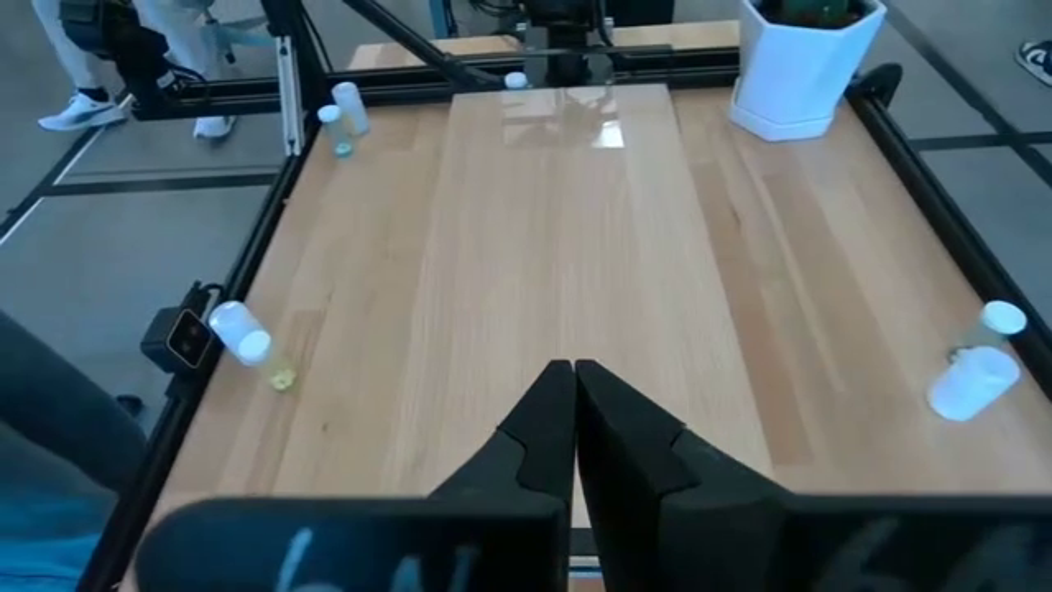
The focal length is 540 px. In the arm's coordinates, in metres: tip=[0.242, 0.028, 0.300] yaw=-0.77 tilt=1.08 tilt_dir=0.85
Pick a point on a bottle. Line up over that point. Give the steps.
Bottle: pixel (239, 329)
Going straight down, the gripper lands: below the image
Error right in the image: about -0.280 m
Error up in the image: about 0.218 m
Image right, in the arm's axes = (cos(yaw), sin(yaw)) = (cos(-0.77), sin(-0.77)) = (0.718, -0.696)
Image up, in the arm's axes = (-sin(yaw), cos(yaw)) = (0.696, 0.718)
Move = error right * image right + error up * image up = -0.280 * (0.718, -0.696) + 0.218 * (0.696, 0.718) = (-0.049, 0.351) m
Goal = tip + move = (0.242, 0.028) + (-0.049, 0.351) = (0.193, 0.379) m
Distance to move = sqrt((-0.049)^2 + 0.351^2) = 0.354 m
Lined up to begin with (within 0.02 m)? 0.354 >= 0.02, so no
